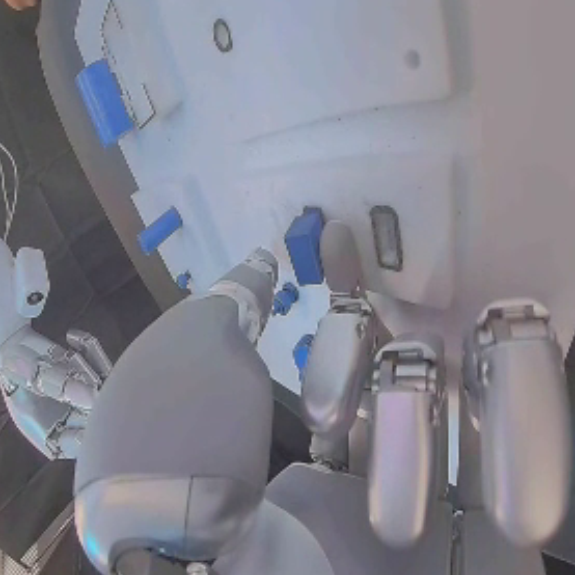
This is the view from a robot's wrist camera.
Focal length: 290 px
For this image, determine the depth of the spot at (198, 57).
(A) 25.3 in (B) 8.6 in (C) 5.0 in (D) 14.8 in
(C) 5.0 in
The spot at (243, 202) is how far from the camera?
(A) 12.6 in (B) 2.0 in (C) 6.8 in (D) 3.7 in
(C) 6.8 in
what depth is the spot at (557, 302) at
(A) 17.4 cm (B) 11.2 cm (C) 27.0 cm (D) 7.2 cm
(D) 7.2 cm
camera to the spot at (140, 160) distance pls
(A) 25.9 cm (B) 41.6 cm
(A) 25.9 cm
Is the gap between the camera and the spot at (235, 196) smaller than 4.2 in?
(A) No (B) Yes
(A) No
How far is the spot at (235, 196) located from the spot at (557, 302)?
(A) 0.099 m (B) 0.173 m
(B) 0.173 m
